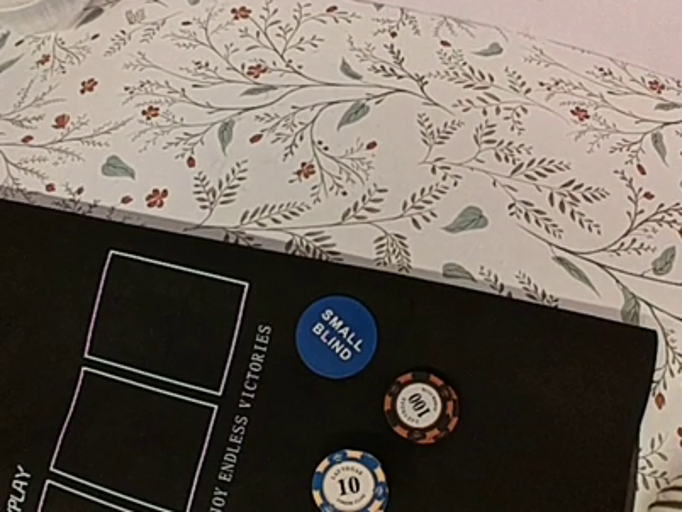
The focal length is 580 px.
Input: Camera-to-spot at pixel [211, 236] range?
Output: It's about 382 mm away.
Input: Camera-to-spot at pixel [652, 422] range?
Output: It's about 321 mm away.
Input: Camera-to-spot at pixel [635, 509] range?
Output: It's about 298 mm away.
Input: Camera-to-spot at pixel [82, 306] range?
Output: It's about 351 mm away.
Input: Camera-to-spot at pixel [358, 497] range?
Output: It's about 291 mm away.
Input: Camera-to-spot at pixel [637, 360] range?
Output: It's about 320 mm away.
Input: Say the depth of the spot at pixel [112, 467].
Output: Its depth is about 316 mm.
